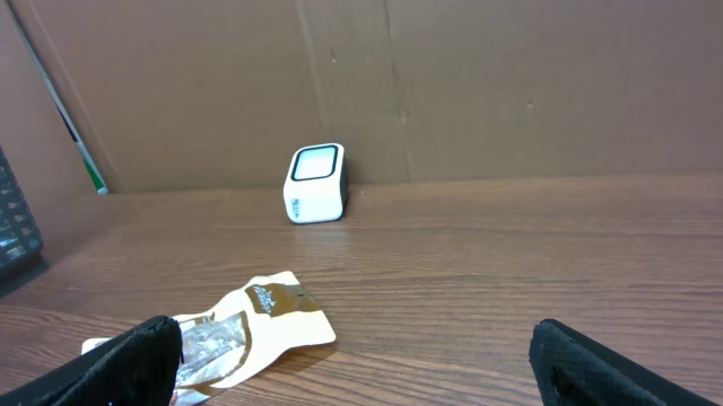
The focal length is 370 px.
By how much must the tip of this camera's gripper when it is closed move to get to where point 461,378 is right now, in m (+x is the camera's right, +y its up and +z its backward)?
(0.081, -0.103, -0.190)

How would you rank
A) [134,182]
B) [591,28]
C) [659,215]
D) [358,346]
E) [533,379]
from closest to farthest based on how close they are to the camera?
[533,379], [358,346], [659,215], [591,28], [134,182]

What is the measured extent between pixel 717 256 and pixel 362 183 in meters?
0.488

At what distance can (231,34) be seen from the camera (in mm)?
639

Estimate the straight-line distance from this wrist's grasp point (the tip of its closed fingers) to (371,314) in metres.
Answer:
0.285

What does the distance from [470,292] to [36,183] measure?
1.026m

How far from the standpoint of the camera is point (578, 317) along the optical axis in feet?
1.038

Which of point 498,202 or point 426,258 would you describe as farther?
point 498,202

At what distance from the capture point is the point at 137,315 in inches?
17.14

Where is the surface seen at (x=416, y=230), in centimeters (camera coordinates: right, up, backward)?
(7.8, -3.9, -49.6)

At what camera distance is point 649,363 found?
0.877ft

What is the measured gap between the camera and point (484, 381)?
27.8 centimetres

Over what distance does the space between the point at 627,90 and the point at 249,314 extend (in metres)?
0.556

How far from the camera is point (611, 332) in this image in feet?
0.976

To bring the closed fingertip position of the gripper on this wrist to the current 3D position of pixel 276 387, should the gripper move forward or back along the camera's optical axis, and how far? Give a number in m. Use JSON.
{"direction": "forward", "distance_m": 0.213}

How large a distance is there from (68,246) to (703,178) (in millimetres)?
1015

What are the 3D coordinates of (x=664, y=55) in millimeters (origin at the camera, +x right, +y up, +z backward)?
(390, 186, -462)

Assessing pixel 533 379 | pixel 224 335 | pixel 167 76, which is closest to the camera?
pixel 533 379

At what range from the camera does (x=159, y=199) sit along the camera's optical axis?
0.822 metres

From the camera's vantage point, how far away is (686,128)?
48.9cm

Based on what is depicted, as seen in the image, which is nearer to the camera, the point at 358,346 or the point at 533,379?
the point at 533,379

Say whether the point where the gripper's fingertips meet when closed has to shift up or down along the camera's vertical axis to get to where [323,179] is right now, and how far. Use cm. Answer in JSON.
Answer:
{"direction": "up", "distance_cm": 6.8}

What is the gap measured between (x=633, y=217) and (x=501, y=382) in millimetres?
299

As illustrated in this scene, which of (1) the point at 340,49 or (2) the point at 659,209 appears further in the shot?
(1) the point at 340,49

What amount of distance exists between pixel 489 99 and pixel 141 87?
2.252 feet

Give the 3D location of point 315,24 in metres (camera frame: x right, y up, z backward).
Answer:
(-0.068, 0.285, -0.584)

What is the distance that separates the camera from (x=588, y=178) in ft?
1.782
